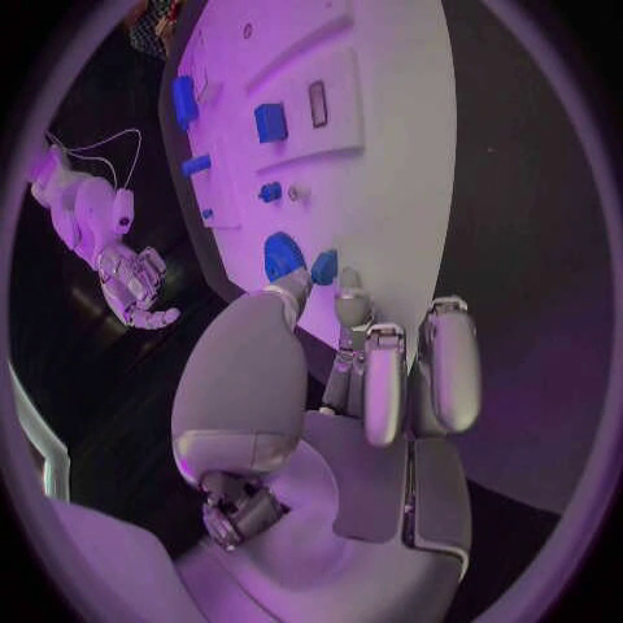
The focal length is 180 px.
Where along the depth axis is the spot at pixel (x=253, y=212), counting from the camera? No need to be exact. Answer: It's about 0.20 meters away.
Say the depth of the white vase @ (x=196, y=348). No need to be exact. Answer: I can't see the white vase here.
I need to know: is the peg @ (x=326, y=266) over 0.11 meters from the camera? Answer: Yes
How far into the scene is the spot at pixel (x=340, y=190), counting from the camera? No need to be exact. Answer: Looks like 0.11 meters.
